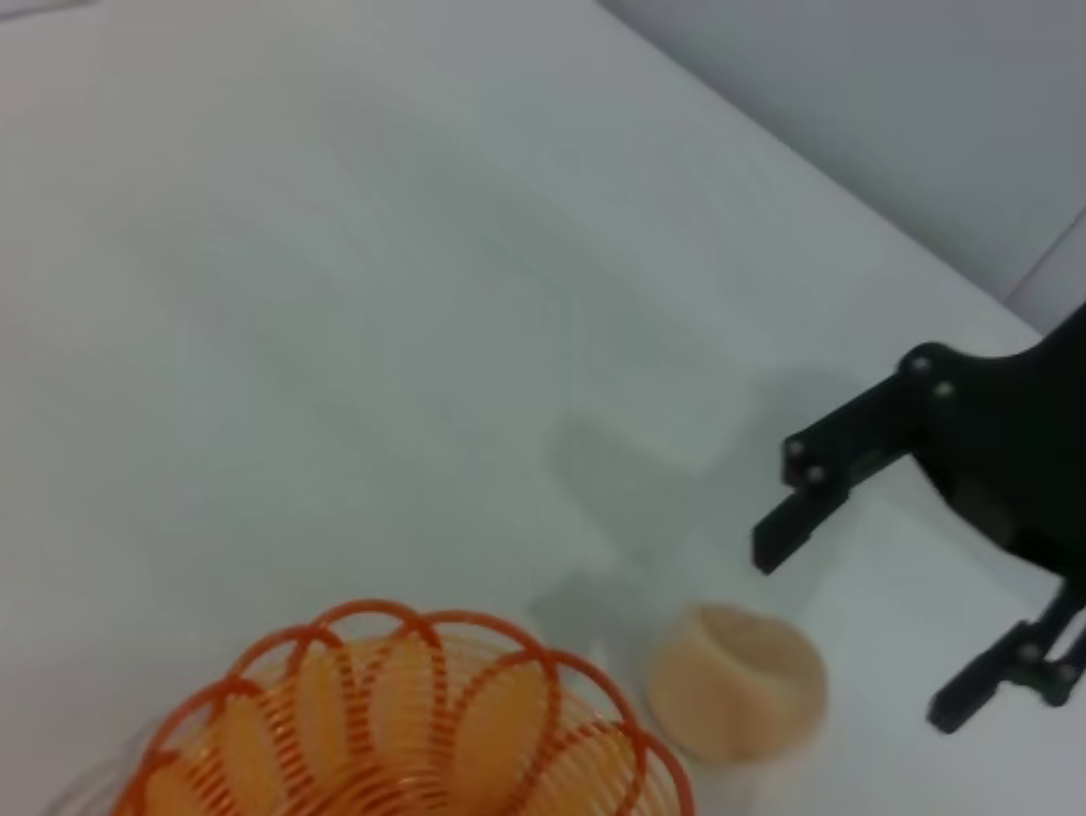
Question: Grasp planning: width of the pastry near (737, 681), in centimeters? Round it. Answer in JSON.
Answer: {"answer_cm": 6}

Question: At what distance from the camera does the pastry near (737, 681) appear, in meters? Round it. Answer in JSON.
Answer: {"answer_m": 0.44}

